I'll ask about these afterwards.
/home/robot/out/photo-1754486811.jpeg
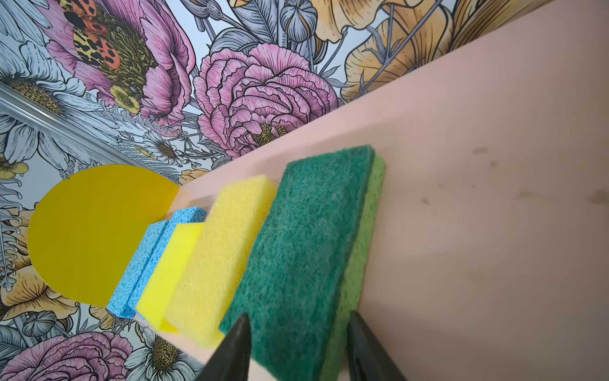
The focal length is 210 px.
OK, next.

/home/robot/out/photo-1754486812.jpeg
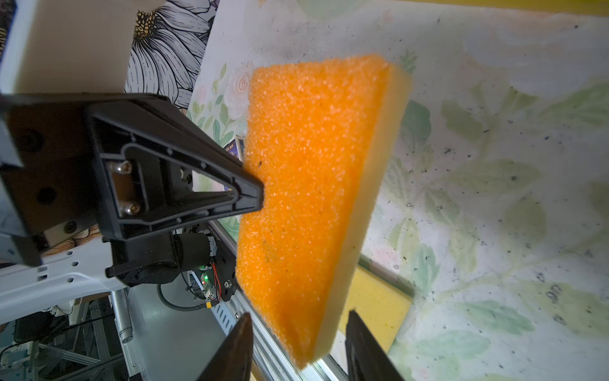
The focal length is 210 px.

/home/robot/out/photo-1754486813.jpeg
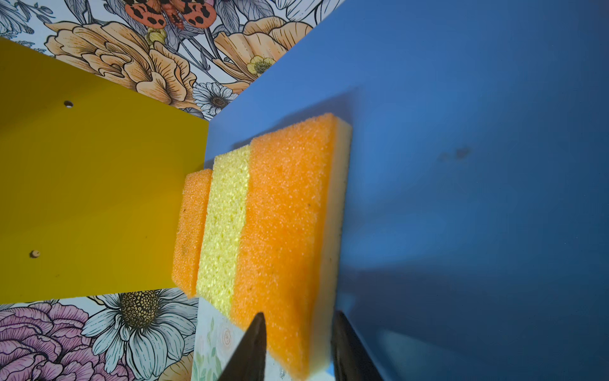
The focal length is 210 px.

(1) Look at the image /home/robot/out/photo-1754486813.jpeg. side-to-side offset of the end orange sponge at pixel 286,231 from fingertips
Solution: 0.5cm left
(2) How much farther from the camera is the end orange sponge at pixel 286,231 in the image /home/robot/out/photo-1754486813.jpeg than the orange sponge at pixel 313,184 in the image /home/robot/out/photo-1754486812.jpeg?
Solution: 3.0cm
